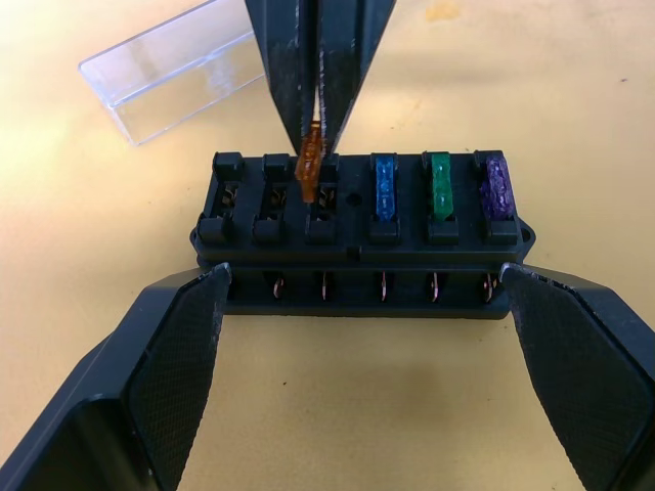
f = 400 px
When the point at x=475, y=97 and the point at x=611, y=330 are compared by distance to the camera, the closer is the point at x=611, y=330.
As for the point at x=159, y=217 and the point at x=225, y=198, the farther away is the point at x=159, y=217.
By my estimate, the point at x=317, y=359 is 12.5 centimeters from the camera.
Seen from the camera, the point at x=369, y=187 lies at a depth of 12.6 centimeters.
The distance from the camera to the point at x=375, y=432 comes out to 11.1 centimeters.
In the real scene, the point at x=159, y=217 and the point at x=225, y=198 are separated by 4.2 centimeters, point to point.
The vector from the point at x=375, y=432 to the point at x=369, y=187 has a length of 7.1 centimeters.
